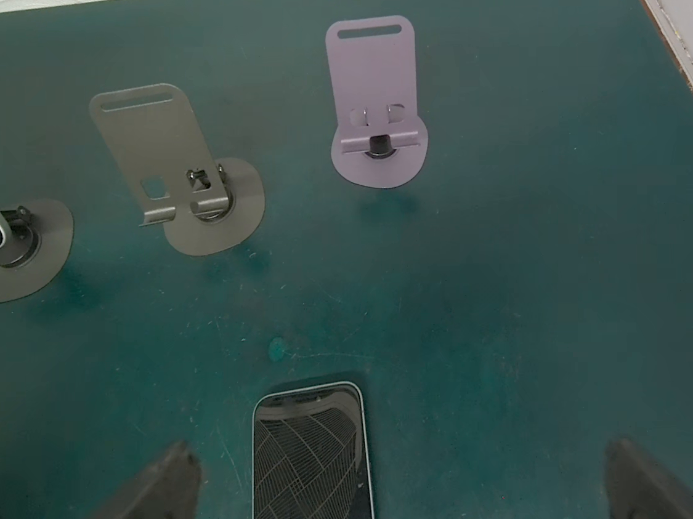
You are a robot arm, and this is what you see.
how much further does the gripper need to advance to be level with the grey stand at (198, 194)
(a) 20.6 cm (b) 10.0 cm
a
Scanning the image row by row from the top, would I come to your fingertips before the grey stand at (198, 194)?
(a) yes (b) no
b
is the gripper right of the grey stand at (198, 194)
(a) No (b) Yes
b
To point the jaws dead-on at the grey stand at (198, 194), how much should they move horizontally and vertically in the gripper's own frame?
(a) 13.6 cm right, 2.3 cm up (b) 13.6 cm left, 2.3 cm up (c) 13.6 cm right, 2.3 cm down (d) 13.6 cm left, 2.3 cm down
d
